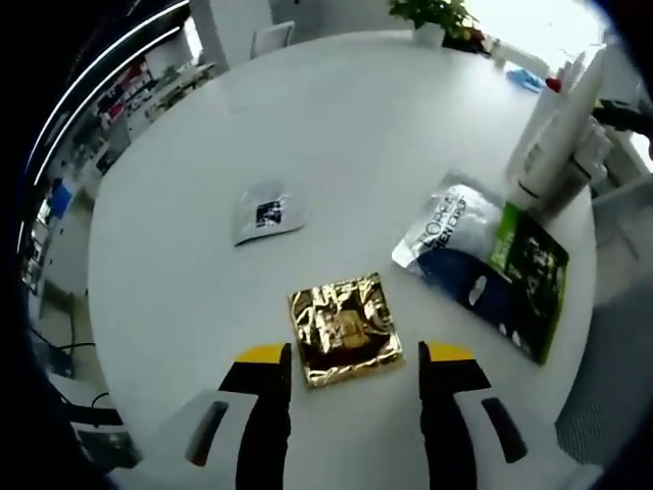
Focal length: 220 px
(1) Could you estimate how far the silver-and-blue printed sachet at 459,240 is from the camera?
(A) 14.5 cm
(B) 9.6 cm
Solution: (A)
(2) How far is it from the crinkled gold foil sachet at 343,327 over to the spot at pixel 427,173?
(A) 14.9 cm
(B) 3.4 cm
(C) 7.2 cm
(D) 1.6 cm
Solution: (A)
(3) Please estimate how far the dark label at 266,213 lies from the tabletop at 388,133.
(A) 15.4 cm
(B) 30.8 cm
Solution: (A)
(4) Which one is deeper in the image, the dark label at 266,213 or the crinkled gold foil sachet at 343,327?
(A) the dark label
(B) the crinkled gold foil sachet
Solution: (A)
